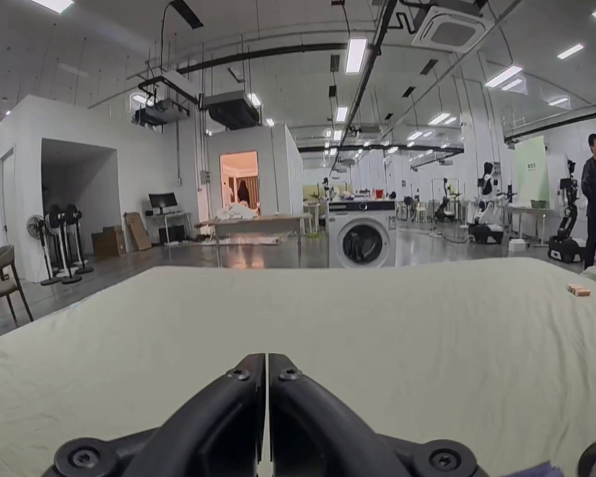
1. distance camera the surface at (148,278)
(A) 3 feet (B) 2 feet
(A) 3 feet
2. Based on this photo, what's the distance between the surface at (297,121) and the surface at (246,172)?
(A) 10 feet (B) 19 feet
(A) 10 feet
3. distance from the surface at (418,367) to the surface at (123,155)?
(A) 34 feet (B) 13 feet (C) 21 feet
(C) 21 feet
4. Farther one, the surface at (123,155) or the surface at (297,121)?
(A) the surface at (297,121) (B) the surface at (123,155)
(A) the surface at (297,121)
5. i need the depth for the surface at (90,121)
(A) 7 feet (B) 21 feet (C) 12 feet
(C) 12 feet
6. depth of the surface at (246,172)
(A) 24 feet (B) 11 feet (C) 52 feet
(A) 24 feet
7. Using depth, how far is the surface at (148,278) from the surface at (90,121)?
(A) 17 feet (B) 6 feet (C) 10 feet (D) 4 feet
(A) 17 feet
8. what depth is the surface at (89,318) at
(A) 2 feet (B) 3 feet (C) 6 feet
(A) 2 feet
